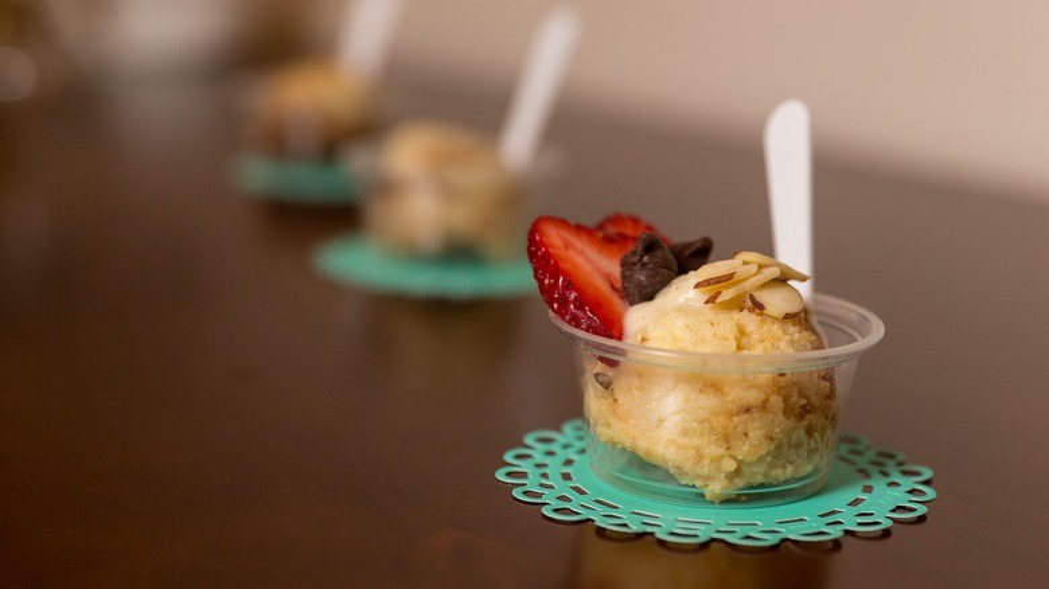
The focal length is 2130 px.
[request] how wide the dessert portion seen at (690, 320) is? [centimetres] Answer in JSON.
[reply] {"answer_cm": 5.1}
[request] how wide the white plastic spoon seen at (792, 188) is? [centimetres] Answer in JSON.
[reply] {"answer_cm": 0.9}
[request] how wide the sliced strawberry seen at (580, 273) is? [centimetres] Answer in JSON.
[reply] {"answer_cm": 2.3}
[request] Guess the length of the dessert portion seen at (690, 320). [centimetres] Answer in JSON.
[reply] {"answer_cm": 7.6}
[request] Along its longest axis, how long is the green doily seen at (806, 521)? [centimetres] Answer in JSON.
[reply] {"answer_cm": 8.9}
